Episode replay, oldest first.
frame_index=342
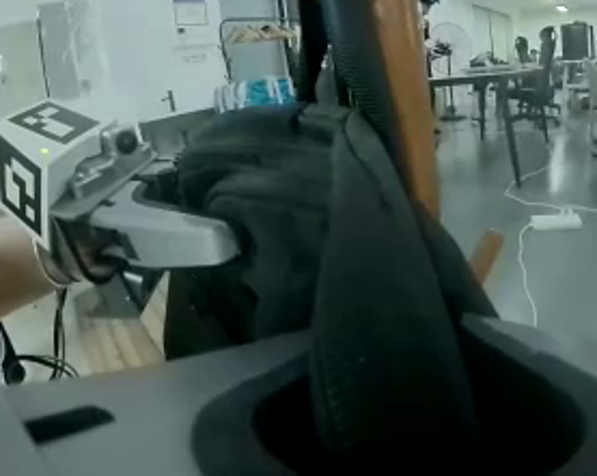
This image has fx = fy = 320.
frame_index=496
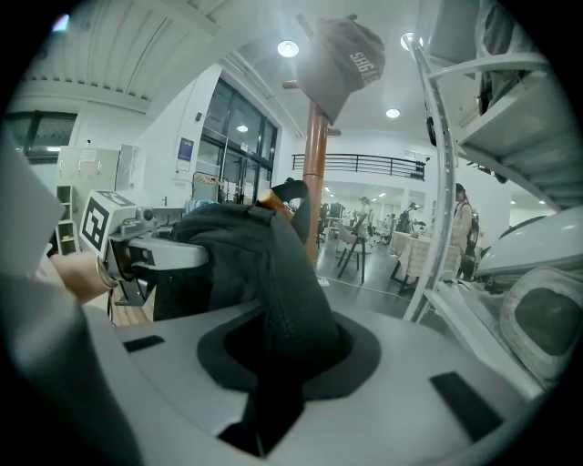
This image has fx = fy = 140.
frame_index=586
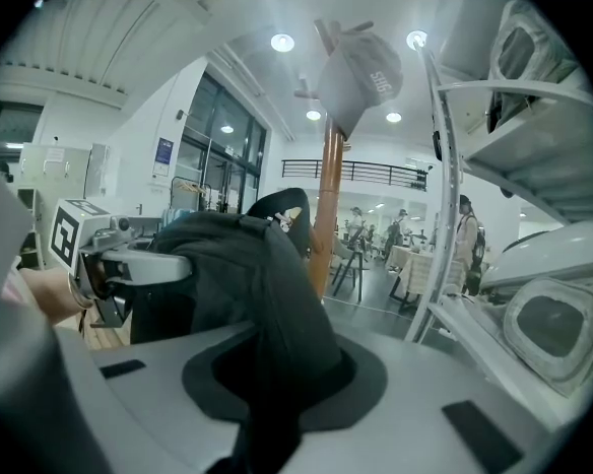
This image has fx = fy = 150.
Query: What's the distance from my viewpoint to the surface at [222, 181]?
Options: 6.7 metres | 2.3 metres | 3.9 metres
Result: 3.9 metres
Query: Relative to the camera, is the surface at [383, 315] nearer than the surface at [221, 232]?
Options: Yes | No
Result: No
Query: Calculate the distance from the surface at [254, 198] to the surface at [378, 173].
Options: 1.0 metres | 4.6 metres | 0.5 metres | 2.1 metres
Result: 4.6 metres
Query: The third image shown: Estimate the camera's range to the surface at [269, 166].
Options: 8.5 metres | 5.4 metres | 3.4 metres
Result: 5.4 metres
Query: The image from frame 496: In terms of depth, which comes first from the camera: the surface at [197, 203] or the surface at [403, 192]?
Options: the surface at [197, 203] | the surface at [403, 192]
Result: the surface at [197, 203]
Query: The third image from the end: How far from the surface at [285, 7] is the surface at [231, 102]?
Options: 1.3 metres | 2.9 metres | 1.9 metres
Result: 1.9 metres
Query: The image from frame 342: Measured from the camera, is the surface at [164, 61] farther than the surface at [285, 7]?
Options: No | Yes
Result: No
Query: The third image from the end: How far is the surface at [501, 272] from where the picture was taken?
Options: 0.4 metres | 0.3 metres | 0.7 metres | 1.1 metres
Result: 1.1 metres
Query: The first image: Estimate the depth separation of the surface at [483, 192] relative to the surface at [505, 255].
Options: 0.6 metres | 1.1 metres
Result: 0.6 metres
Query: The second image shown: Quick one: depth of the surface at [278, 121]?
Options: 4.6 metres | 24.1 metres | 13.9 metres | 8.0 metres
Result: 4.6 metres
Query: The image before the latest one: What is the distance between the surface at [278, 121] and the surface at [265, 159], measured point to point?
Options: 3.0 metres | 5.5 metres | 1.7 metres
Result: 1.7 metres
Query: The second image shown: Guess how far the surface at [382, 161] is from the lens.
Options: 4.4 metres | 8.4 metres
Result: 4.4 metres
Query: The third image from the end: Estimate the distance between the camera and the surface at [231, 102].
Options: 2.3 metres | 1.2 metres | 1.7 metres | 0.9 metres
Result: 2.3 metres
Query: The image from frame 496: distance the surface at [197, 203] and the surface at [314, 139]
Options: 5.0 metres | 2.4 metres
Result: 2.4 metres
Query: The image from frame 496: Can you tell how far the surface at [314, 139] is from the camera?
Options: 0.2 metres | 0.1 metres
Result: 0.2 metres
